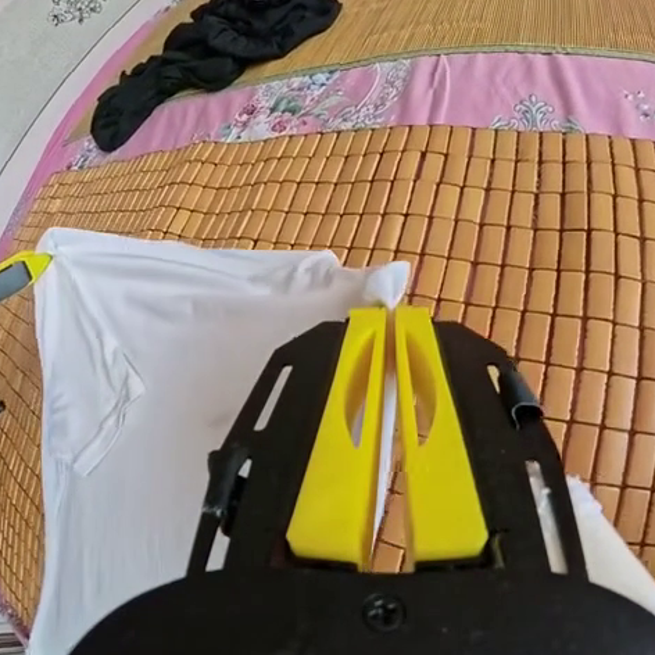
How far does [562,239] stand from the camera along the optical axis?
0.906 ft

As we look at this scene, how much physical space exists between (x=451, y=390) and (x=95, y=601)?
516mm

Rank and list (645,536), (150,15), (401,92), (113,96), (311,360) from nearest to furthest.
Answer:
(311,360) < (645,536) < (401,92) < (113,96) < (150,15)

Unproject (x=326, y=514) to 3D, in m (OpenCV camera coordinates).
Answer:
(-0.001, 0.033, 0.065)

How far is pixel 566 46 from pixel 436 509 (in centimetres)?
54.0

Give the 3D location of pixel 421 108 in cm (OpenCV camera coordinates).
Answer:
(10.1, -24.8, 39.1)

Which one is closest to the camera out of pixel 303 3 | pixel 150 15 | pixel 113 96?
pixel 303 3

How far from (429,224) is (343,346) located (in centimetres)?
26.9

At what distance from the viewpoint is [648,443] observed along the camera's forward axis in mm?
204

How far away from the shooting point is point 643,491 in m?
0.196

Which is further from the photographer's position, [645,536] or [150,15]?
[150,15]

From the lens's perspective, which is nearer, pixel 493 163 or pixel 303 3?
pixel 493 163

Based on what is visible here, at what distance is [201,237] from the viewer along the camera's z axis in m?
0.472

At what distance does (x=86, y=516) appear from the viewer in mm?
396

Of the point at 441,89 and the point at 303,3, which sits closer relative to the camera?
the point at 441,89

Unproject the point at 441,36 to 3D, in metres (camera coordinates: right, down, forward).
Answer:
(0.147, -0.400, 0.429)

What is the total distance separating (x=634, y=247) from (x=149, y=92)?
2.842ft

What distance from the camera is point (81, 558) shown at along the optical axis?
0.383 metres

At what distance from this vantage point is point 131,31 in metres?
1.016

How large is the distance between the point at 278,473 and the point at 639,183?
37.4cm

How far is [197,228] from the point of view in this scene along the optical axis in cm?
48.4

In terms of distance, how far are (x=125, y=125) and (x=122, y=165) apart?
11.9cm

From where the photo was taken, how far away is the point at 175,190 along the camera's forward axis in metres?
0.527
